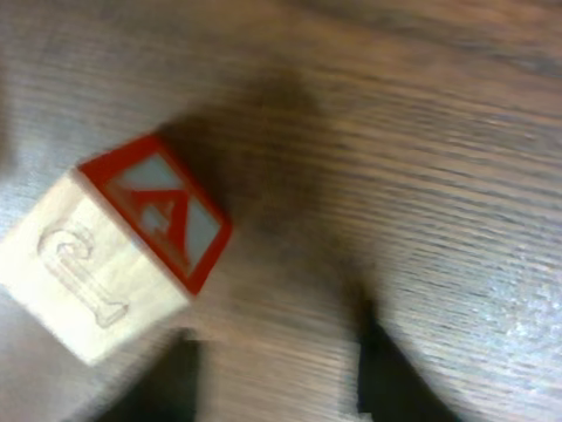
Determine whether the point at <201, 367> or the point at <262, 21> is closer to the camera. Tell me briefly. Should be the point at <262, 21>.
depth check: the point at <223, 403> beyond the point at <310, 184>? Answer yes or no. yes
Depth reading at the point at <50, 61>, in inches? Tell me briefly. It's 3.2 inches away.
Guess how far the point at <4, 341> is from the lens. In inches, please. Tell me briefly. The point at <4, 341> sits about 4.7 inches away.
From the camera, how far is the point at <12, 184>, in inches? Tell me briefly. The point at <12, 184> sits about 3.7 inches away.
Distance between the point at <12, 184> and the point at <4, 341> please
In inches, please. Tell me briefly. The distance is about 2.3 inches.
